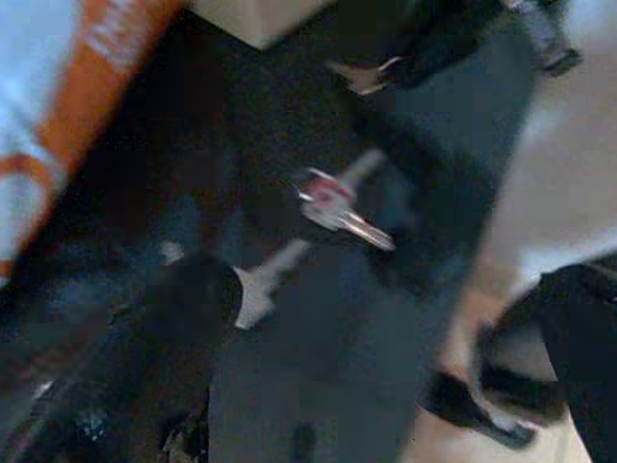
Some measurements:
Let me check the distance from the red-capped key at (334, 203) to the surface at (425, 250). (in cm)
5 cm
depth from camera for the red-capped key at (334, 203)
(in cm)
25 cm
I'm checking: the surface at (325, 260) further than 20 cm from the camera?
yes
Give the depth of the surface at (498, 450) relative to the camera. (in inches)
32 in
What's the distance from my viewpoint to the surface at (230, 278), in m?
0.10 m
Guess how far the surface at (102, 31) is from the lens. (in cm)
24 cm
